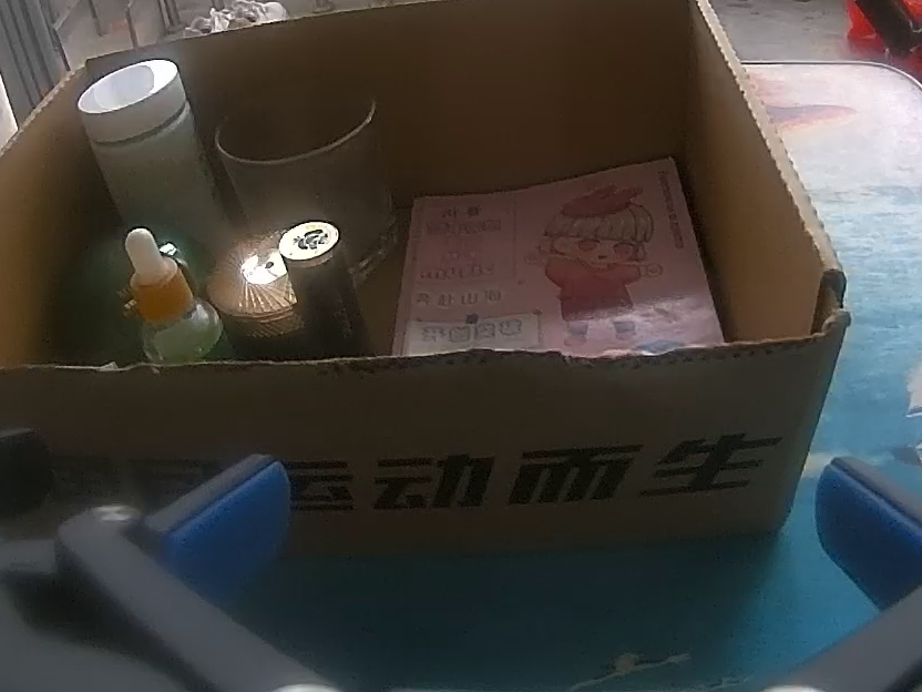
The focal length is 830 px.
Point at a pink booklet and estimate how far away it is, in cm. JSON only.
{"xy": [561, 256], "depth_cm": 35.9}
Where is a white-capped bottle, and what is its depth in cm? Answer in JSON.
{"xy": [136, 136], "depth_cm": 32.9}
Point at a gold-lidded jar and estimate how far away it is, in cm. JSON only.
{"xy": [256, 286], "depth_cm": 30.1}
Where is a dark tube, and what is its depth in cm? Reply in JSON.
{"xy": [321, 282], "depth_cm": 27.1}
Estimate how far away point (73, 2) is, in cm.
195.0
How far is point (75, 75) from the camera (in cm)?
35.2
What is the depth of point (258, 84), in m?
0.388
